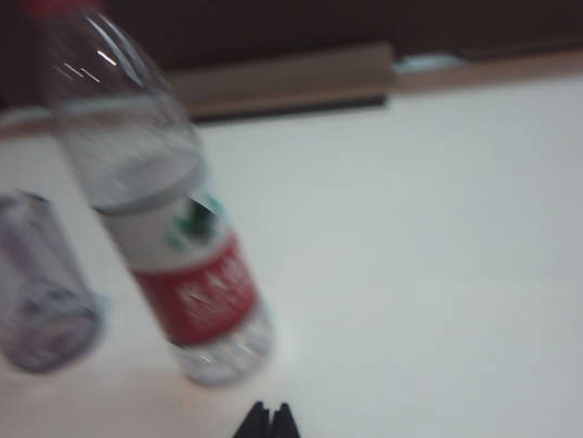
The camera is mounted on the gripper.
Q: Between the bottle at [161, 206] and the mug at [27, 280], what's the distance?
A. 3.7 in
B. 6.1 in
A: B
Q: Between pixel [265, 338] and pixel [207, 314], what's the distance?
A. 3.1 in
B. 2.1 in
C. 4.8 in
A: B
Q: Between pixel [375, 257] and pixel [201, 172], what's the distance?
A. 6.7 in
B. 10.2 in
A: A
